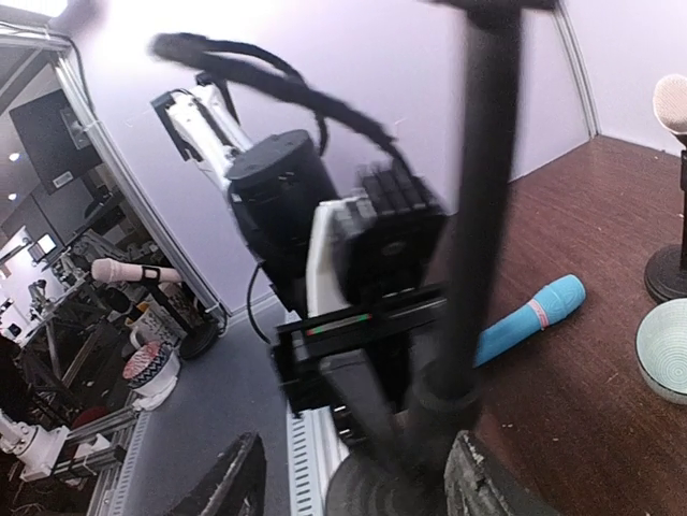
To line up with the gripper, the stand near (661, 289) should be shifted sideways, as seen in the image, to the left.
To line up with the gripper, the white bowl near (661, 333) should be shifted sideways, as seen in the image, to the left.
